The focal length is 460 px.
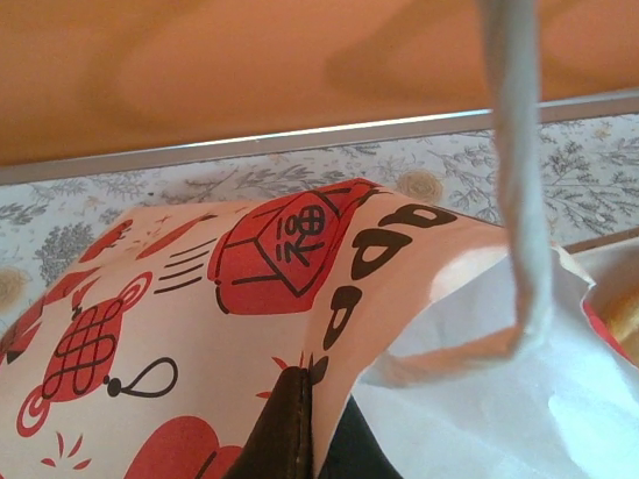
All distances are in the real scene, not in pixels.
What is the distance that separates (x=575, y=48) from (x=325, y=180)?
0.905 ft

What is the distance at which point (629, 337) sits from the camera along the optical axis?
29.2cm

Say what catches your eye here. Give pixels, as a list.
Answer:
- white cord handle (510, 130)
- bag (161, 305)

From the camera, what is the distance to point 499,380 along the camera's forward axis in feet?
0.45

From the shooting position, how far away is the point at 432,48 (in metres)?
0.41

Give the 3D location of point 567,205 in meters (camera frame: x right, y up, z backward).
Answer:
(0.212, 0.029, -0.395)

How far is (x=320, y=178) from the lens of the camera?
0.41 meters

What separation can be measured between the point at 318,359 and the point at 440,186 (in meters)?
0.33

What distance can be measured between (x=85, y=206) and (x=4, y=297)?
9.7 centimetres

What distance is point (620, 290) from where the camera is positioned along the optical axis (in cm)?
33.7

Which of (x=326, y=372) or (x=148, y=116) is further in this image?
(x=148, y=116)

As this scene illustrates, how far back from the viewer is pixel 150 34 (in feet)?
1.18

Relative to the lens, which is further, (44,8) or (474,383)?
(44,8)

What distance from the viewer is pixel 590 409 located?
0.452ft

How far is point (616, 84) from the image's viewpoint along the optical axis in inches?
19.05

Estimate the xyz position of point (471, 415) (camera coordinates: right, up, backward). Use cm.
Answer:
(4.6, -5.3, -13.8)

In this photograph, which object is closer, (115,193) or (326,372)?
(326,372)

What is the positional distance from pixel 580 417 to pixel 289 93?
366 millimetres
